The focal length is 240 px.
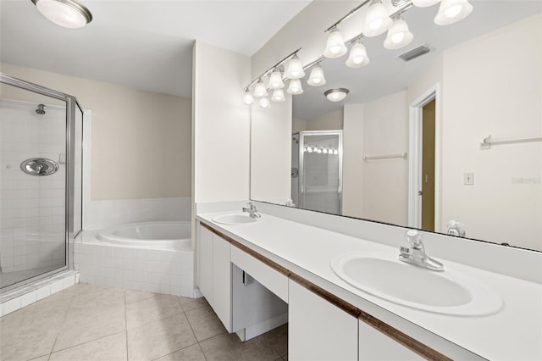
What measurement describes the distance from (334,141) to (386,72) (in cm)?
45

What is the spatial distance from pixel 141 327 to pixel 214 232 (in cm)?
87

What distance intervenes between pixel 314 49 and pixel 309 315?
162cm

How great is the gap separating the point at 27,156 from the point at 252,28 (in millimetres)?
2507

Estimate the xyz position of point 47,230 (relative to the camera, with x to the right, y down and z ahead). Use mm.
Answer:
(-2280, 515, 2412)

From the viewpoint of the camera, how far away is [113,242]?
7.58ft

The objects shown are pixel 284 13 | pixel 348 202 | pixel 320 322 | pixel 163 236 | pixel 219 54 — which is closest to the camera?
pixel 320 322

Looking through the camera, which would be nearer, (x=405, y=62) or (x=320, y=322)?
(x=320, y=322)

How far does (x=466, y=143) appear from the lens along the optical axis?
86cm

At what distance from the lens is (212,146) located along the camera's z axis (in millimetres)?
2162

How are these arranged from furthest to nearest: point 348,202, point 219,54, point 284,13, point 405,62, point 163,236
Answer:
point 163,236
point 219,54
point 284,13
point 348,202
point 405,62

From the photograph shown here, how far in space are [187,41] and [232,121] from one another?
2.59 feet

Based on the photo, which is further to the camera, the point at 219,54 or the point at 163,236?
the point at 163,236

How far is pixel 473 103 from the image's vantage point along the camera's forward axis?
835 millimetres

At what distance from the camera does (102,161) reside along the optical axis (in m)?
2.97

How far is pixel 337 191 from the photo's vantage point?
4.66 feet

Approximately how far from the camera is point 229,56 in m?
2.26

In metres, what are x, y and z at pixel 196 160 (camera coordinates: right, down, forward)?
(-0.66, -0.18, 2.08)

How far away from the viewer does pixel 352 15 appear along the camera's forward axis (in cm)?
134

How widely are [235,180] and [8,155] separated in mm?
2134

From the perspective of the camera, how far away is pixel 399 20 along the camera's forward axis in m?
1.07

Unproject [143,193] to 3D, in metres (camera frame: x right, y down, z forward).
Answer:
(-1.75, 0.18, 3.24)

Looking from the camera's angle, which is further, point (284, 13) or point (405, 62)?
point (284, 13)
